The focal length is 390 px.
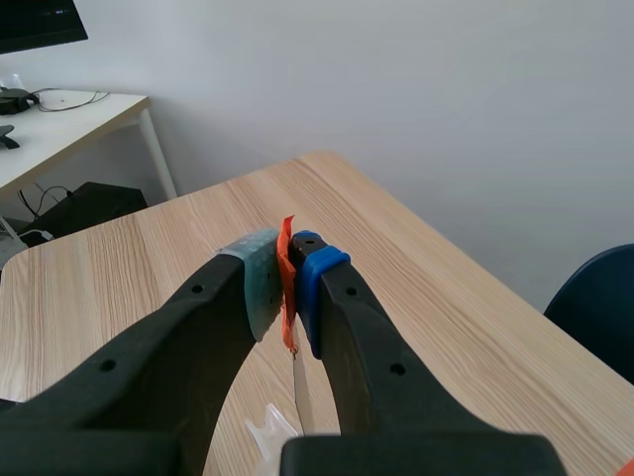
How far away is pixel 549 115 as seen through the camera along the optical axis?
80.6 centimetres

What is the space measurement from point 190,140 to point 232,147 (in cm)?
13.6

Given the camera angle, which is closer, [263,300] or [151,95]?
[263,300]

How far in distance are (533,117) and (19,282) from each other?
0.985 m

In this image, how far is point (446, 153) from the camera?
0.944 m

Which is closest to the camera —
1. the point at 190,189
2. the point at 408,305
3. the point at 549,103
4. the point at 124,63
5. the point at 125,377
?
the point at 125,377

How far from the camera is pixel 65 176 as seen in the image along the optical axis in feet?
4.090

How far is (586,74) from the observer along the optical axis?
74.3cm

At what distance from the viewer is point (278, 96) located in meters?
0.987

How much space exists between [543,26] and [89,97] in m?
1.148

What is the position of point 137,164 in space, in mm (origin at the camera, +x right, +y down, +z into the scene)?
(-581, -224, 1205)

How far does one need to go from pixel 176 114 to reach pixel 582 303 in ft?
3.495

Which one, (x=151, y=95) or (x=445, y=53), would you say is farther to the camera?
(x=151, y=95)

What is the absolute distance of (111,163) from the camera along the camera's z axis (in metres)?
1.208

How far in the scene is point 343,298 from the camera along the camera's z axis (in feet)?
0.285

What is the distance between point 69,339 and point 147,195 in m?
0.896

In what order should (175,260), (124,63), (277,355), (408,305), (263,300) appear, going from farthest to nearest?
(124,63) → (175,260) → (408,305) → (277,355) → (263,300)

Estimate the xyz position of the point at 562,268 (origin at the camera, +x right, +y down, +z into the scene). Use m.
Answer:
(0.632, 0.085, 1.014)

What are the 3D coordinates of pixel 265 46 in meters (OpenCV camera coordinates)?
(-0.136, -0.451, 0.915)

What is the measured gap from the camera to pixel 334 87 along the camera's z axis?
3.060 ft

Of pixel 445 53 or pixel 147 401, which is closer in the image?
pixel 147 401

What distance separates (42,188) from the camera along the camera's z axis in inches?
47.28

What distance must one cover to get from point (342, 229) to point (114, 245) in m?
0.361
